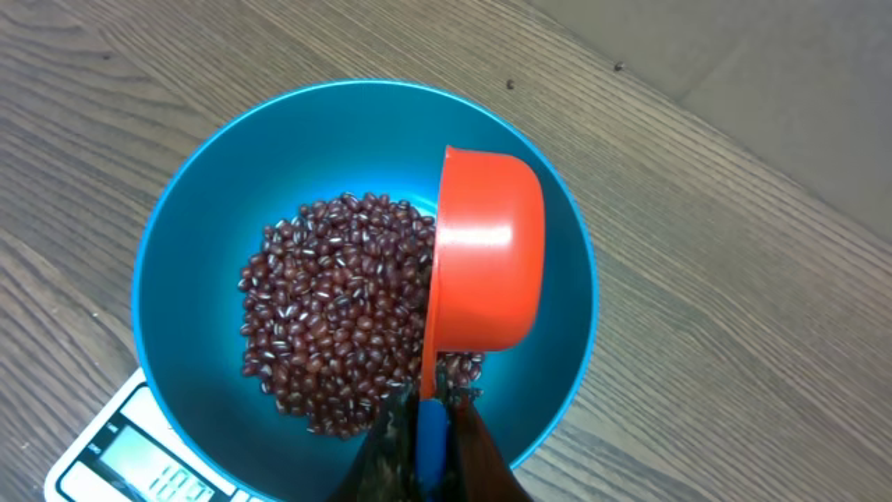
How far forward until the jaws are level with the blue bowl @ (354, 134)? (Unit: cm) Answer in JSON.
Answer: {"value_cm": 14.5}
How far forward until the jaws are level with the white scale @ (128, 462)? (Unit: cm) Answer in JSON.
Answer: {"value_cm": 7.2}
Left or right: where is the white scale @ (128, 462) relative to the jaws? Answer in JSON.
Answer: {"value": "left"}
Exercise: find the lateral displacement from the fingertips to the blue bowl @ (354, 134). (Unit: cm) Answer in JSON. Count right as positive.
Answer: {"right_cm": -4.2}
